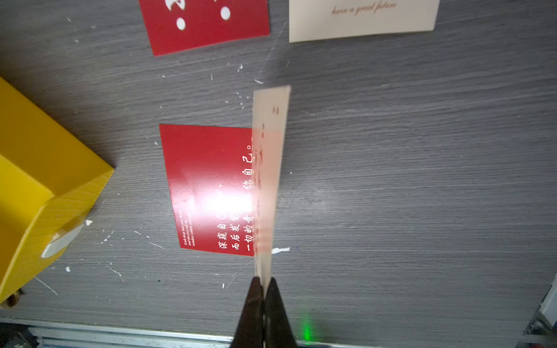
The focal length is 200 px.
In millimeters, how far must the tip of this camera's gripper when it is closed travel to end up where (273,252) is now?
133

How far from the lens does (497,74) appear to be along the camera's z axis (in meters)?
0.139

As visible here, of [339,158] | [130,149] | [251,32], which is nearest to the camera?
[251,32]

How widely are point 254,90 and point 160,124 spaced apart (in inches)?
3.82

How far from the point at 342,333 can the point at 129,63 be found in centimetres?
37.1

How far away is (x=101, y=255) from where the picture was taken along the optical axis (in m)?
0.264

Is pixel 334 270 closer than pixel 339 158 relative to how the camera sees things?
No

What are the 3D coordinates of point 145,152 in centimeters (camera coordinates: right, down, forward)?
(-12.5, -2.2, 19.9)

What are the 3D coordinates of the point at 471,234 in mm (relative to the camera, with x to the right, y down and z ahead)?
(193, 52, 185)

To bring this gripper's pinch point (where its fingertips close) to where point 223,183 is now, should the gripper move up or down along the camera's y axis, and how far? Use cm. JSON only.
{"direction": "up", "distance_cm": 4.3}

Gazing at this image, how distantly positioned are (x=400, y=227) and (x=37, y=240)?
1.107 feet

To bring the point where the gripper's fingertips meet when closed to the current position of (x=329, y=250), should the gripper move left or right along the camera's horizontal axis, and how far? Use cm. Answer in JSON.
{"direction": "right", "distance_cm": 6.6}

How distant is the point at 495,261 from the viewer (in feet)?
0.627

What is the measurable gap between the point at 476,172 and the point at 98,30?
1.107 feet

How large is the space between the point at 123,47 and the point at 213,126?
95 millimetres

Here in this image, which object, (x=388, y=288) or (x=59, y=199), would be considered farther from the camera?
(x=388, y=288)

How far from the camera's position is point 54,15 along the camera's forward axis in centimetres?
16.4

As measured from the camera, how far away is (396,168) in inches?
6.76

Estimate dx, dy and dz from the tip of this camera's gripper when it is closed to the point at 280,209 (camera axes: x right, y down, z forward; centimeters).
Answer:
(1.2, -1.8, 10.7)

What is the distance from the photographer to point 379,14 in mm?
135

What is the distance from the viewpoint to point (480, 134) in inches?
6.06

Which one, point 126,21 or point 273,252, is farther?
point 273,252

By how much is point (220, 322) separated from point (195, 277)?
8.4cm

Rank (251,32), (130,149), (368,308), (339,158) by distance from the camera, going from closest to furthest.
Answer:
(251,32) < (339,158) < (130,149) < (368,308)

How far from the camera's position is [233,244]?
0.745 feet

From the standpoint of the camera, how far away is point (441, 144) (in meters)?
0.160

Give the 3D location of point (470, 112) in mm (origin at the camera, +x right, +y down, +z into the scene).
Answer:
(155, -45, 150)
